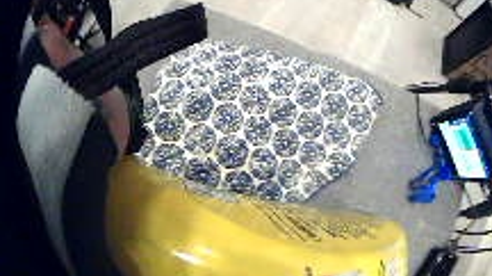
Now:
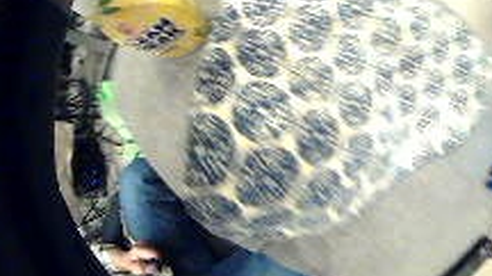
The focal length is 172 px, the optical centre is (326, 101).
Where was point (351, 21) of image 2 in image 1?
[225, 95]
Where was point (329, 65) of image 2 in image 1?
[211, 128]
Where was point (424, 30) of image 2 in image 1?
[290, 86]
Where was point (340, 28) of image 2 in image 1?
[216, 102]
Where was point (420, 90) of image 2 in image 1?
[296, 131]
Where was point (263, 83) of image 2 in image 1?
[170, 144]
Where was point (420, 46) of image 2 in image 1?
[289, 99]
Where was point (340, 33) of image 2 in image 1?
[216, 105]
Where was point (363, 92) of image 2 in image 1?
[238, 143]
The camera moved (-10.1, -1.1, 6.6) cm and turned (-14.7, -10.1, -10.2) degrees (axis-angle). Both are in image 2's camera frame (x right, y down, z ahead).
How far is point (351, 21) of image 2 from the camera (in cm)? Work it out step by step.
In image 1: (225, 95)
Lens distortion: too large to triangulate
Depth by eye ≈ 13.0 cm
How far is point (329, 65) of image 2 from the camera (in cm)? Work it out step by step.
In image 1: (211, 128)
Lens distortion: too large to triangulate
Depth by eye ≈ 12.6 cm
